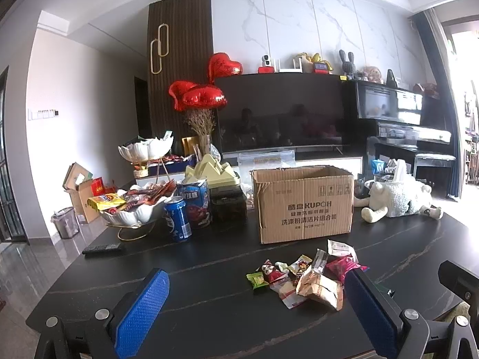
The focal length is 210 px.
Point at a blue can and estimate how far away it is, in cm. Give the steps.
Location: (177, 218)
Endpoints: (166, 221), (187, 217)
Size in the image = sqrt((187 - 166)^2 + (221 - 217)^2) = 21 px
Physical size: about 5.6 cm
Distance = focal length * physical size / size in the image = 210 * 5.6 / 21 = 56.0 cm
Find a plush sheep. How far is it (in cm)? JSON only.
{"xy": [397, 199], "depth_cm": 53.0}
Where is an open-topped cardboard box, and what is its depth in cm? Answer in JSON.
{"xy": [304, 202], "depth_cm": 45.7}
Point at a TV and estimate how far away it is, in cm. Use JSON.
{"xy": [280, 113], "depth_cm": 175.3}
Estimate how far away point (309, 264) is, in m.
0.411
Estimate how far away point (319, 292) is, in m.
0.304
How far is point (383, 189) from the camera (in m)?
0.560
